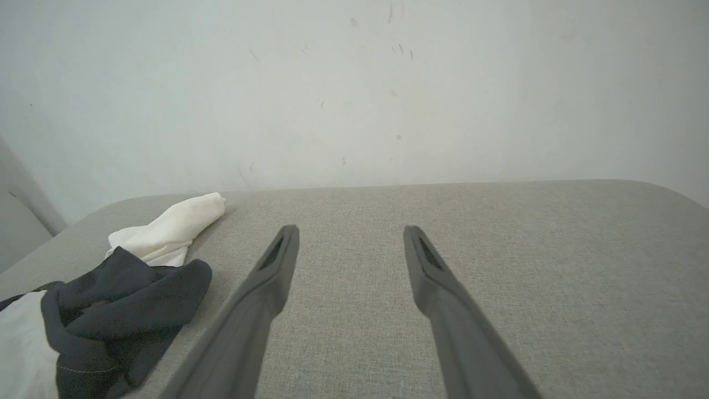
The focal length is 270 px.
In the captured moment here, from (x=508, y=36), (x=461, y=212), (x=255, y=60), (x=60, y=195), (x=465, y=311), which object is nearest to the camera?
(x=465, y=311)

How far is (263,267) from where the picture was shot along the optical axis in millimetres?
87

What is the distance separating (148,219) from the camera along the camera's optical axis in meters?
0.46

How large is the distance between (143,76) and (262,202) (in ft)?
1.38

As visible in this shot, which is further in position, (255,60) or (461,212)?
(255,60)

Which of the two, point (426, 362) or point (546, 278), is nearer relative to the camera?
point (426, 362)

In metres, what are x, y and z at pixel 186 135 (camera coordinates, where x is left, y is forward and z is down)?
(0.390, 0.638, -0.149)

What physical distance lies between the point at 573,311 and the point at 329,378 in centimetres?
21.2

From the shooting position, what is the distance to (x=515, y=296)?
24.6 cm

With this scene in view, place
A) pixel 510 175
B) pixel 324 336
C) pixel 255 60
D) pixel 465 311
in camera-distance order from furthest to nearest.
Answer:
pixel 510 175 → pixel 255 60 → pixel 324 336 → pixel 465 311

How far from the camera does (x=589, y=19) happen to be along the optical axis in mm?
418

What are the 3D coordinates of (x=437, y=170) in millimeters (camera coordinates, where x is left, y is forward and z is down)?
(-187, 604, -61)

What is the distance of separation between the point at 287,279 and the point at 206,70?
2.003ft

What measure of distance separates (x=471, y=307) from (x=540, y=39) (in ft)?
1.82

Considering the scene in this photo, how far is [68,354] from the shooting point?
0.643 ft

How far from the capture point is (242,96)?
569 mm

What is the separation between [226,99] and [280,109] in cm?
11.8

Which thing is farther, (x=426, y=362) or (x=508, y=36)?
(x=508, y=36)

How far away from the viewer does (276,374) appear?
21.0cm

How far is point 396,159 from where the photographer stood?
1.972ft

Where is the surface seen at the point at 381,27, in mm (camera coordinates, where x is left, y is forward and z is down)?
(-51, 469, -296)

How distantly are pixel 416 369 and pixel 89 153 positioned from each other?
3.082ft

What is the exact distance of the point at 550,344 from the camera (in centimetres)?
20.6
